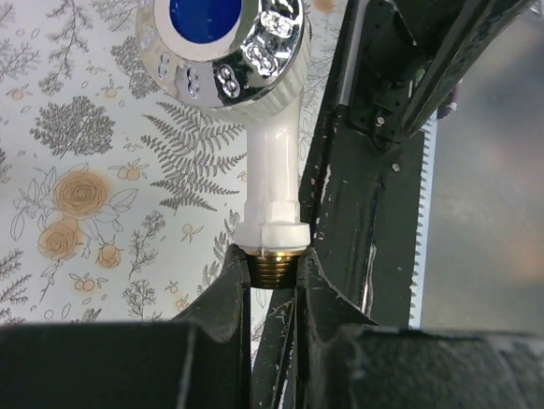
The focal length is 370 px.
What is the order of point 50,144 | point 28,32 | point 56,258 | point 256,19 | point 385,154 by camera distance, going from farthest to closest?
point 385,154 > point 28,32 > point 50,144 > point 56,258 > point 256,19

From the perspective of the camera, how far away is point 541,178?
46.6 centimetres

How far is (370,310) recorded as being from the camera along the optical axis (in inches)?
13.43

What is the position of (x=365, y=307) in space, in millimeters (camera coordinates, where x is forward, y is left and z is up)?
(341, -89, -97)

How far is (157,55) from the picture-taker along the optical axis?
0.08 meters

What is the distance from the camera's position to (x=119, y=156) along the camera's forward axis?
1.049 feet

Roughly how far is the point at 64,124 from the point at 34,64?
0.06 meters

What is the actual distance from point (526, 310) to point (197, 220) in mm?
374

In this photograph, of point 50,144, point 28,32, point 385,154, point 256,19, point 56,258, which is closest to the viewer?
point 256,19

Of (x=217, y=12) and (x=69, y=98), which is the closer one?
(x=217, y=12)

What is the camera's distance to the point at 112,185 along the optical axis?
12.26 inches

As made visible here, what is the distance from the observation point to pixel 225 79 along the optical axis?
0.249 ft

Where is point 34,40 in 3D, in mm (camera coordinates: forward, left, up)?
(327, 210, 144)

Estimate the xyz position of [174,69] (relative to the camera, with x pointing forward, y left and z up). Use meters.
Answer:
(0.077, 0.020, 0.028)

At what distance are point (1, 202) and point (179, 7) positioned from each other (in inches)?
11.20

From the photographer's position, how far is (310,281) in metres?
0.10

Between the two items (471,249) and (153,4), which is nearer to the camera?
(153,4)

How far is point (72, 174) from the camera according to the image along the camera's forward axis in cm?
30.4

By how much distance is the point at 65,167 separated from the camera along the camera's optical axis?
0.30 m

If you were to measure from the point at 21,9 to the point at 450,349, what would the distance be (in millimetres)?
427

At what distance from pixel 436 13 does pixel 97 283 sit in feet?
1.18

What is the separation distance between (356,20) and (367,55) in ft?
0.21

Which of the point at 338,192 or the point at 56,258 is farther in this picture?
the point at 338,192
